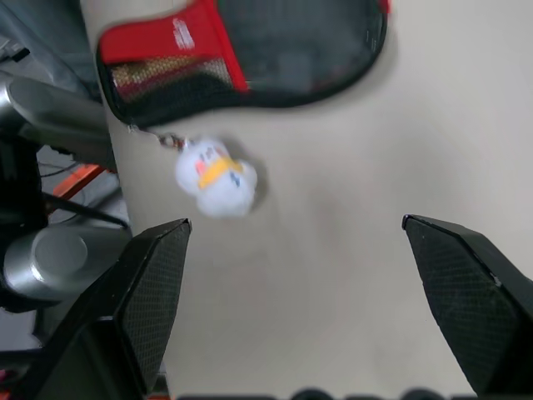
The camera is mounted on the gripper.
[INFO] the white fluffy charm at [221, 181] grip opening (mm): 43
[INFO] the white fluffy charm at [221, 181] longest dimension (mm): 68
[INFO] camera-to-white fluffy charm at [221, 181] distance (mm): 242
